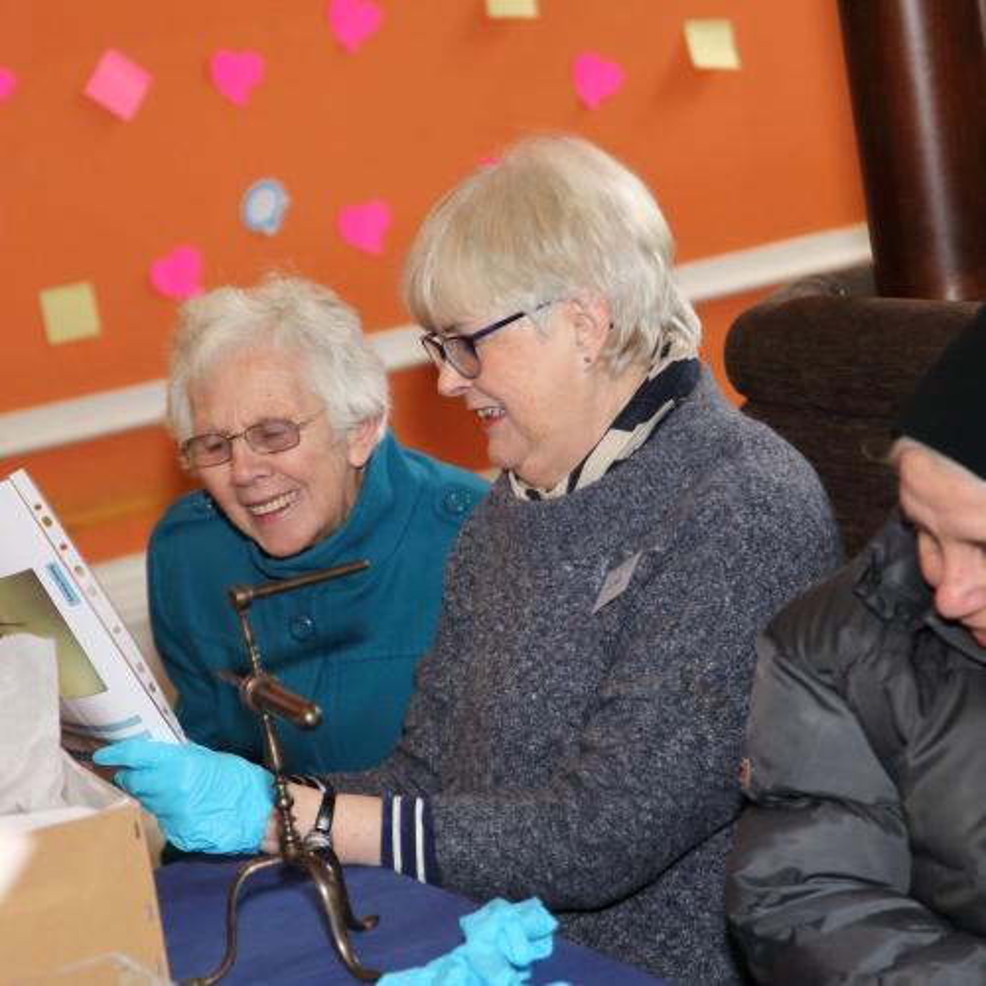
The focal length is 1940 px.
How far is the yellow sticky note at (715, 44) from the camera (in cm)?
397.3
